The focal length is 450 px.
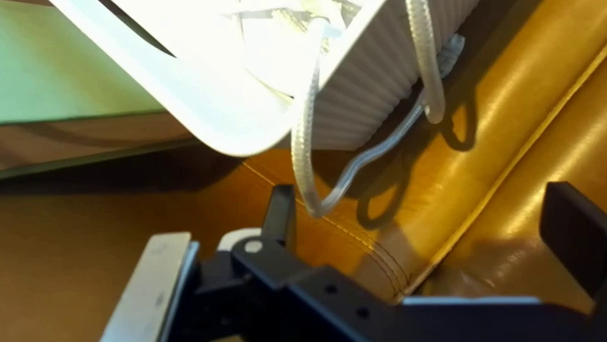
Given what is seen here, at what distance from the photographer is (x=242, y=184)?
0.310 metres

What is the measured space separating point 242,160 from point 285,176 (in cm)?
3.4

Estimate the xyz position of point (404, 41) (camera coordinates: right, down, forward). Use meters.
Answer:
(0.048, -0.061, 0.208)

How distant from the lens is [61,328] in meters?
0.151

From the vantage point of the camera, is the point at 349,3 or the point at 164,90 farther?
the point at 349,3

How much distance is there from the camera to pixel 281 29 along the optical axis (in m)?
0.335

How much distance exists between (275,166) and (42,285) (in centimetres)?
17.5

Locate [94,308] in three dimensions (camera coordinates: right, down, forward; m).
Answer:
(-0.071, 0.047, 0.165)

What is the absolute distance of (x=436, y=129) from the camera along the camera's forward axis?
294mm

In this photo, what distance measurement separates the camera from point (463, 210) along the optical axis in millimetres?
285

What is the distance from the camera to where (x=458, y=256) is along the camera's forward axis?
0.283 m

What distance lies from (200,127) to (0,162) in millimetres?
82

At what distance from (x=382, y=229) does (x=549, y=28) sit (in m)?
0.166

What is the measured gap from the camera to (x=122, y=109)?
8.78 inches

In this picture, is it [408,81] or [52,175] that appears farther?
[408,81]

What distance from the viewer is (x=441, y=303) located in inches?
3.67

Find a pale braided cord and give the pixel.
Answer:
(301, 146)

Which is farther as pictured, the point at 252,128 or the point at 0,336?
the point at 252,128
